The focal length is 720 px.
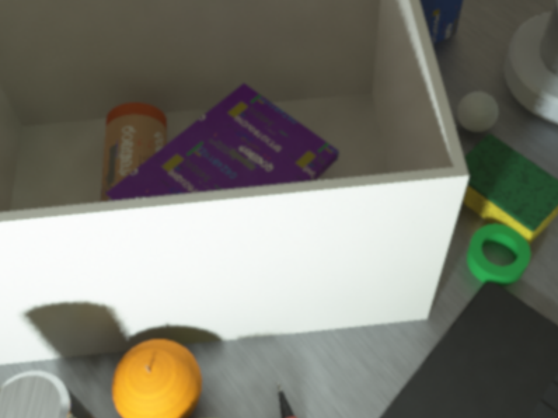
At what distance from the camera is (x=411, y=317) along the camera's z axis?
2.023ft

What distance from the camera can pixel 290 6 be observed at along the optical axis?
63.8 centimetres

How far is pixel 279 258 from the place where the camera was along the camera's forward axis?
504 millimetres

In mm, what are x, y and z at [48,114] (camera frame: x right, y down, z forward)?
(-235, -97, 738)

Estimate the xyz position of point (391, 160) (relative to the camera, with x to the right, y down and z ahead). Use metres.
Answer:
(0.106, -0.045, 0.671)

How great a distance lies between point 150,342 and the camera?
568 mm

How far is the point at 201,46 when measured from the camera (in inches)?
26.50

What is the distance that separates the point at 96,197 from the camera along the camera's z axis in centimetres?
70.1

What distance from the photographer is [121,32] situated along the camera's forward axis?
65.0 cm

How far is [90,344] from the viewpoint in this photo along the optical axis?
0.604m

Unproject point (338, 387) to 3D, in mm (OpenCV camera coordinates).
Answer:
(49, 145, 596)

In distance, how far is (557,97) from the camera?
69.4 cm

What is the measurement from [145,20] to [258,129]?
0.141 metres
